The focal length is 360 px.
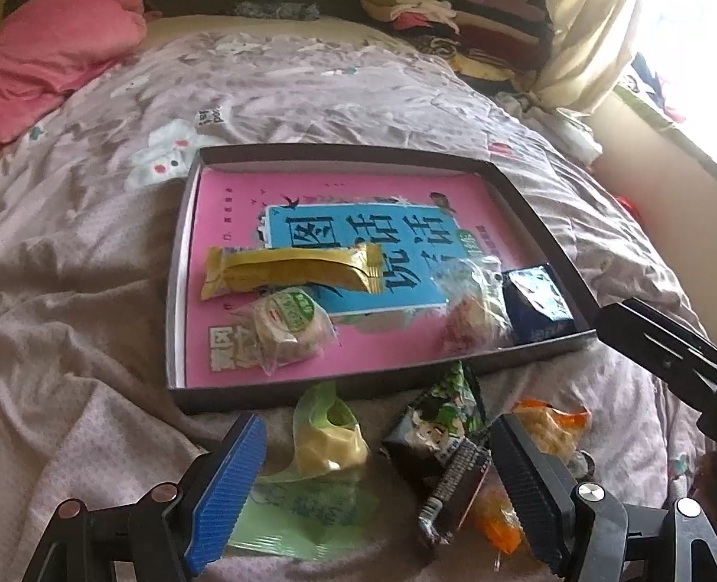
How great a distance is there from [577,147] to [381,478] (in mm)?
1516

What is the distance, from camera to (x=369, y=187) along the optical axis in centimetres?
33.3

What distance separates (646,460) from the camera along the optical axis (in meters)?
0.194

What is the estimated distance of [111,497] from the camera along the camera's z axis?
11.8 centimetres

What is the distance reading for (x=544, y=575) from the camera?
137 mm

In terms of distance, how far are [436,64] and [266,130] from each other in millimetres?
745

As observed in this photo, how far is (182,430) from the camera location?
6.06 inches

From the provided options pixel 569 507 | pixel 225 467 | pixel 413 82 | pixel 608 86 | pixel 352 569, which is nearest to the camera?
pixel 569 507

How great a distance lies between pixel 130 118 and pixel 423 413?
47.9 centimetres

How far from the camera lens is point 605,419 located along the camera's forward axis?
21.3cm

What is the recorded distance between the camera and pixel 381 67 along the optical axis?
0.733 metres

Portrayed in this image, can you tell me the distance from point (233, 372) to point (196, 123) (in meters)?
0.321

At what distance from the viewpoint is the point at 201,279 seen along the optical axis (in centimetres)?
22.7

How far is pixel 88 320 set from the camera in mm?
185

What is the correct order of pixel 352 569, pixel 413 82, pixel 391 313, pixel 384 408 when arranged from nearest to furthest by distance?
pixel 352 569, pixel 384 408, pixel 391 313, pixel 413 82

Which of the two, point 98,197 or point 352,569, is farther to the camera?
point 98,197

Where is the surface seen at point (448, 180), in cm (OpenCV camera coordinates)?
(9.3, -11.8, 36.5)

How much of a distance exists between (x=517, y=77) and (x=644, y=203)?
2.884 feet

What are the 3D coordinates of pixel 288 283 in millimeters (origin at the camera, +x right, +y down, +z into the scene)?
(-43, -5, 224)

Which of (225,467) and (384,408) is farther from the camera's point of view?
(384,408)

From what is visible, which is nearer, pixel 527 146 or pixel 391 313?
pixel 391 313

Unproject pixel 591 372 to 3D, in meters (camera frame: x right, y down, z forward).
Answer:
(0.183, 0.061, 0.240)

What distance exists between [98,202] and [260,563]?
291 millimetres
